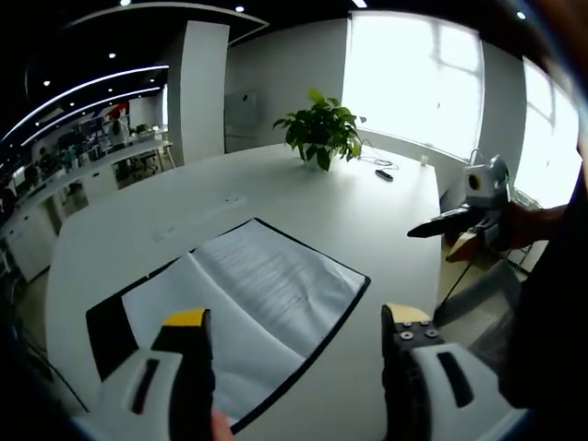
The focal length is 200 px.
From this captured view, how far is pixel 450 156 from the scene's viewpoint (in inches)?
62.60

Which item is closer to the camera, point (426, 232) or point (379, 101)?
point (426, 232)

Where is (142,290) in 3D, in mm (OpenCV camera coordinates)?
(-285, 131, 266)

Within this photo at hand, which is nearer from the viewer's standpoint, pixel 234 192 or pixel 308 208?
pixel 308 208

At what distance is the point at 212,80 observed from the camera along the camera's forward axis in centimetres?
210.9

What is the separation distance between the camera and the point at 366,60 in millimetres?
1674

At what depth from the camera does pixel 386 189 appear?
74.6cm

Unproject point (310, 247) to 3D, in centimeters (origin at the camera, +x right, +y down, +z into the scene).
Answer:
(3.6, 5.8, 41.4)

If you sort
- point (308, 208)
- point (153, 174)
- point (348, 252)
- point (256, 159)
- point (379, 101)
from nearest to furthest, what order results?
point (348, 252)
point (308, 208)
point (256, 159)
point (379, 101)
point (153, 174)

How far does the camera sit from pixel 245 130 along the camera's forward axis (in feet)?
10.426

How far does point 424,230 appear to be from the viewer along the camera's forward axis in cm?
26.4

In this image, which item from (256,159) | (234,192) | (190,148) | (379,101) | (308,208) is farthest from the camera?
(190,148)

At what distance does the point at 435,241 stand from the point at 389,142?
196.2 cm

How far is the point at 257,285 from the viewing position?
30.8cm

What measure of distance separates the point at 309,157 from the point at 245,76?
3.124 m

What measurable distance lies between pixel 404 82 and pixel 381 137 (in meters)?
0.807

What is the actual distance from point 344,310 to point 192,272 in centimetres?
27.4

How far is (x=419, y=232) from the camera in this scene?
26.8 centimetres

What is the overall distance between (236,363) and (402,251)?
1.354 ft

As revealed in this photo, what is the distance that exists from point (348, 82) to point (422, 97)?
950mm

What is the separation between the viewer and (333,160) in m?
1.095

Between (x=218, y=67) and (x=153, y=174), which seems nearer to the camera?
(x=218, y=67)

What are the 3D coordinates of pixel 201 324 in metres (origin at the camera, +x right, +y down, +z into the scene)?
(-0.046, 0.052, 0.079)
